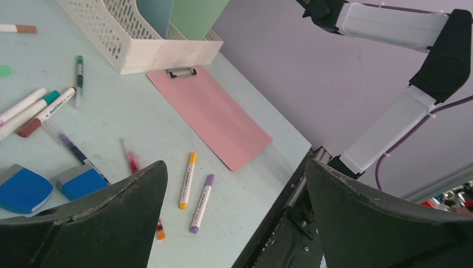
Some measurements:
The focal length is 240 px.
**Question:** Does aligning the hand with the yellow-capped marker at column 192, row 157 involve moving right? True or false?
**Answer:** false

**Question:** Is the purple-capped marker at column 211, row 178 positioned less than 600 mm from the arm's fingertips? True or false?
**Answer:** true

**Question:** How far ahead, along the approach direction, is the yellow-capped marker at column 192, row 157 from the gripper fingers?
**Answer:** 18.2 cm more.

